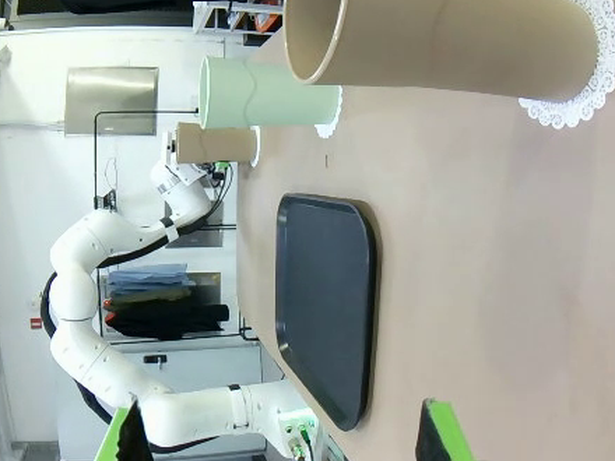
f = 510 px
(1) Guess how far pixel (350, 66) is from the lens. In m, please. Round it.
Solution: roughly 0.21 meters
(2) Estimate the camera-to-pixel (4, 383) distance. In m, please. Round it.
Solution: roughly 3.82 meters
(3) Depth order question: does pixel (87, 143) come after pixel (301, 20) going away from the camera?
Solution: yes
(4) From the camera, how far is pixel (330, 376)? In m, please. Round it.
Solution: roughly 0.62 meters
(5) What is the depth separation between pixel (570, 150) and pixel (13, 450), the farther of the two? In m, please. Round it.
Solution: roughly 3.61 meters
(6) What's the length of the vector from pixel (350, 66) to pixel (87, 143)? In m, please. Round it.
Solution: roughly 4.21 meters
